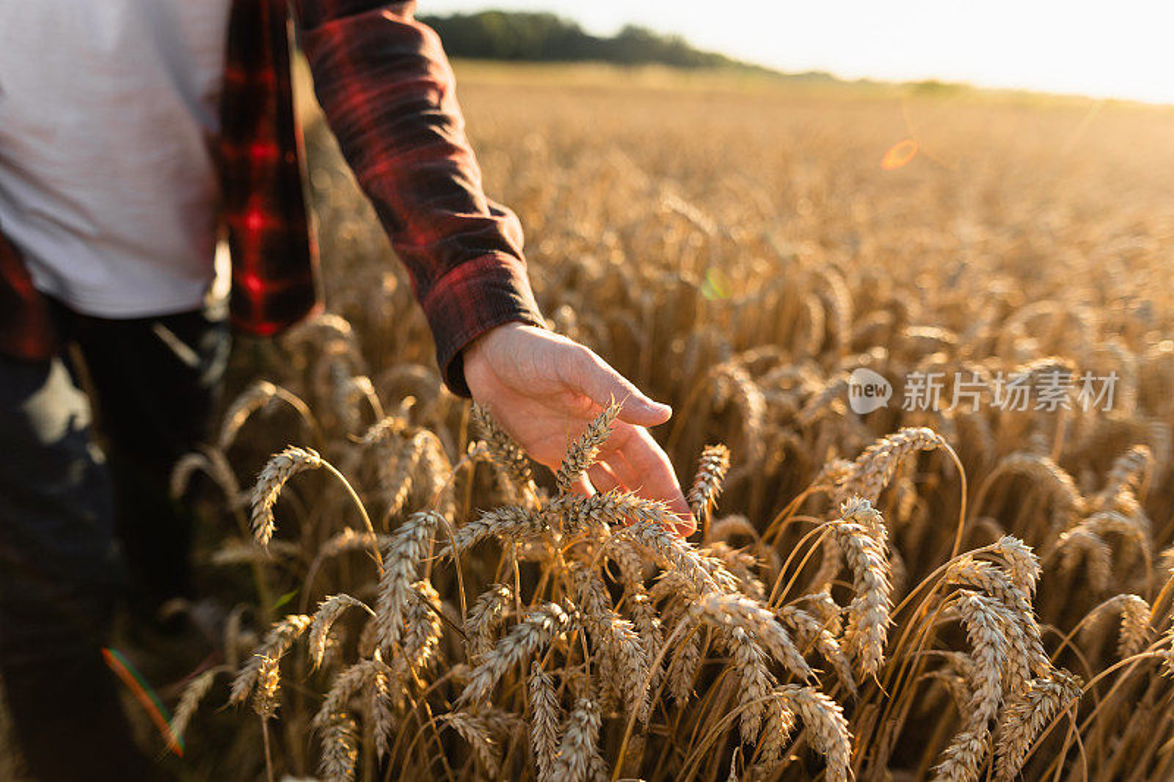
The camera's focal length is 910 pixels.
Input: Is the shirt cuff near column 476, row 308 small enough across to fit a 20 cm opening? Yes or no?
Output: yes
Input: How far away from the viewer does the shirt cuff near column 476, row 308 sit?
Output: From where the picture was taken, the shirt cuff near column 476, row 308 is about 72.0 cm away.
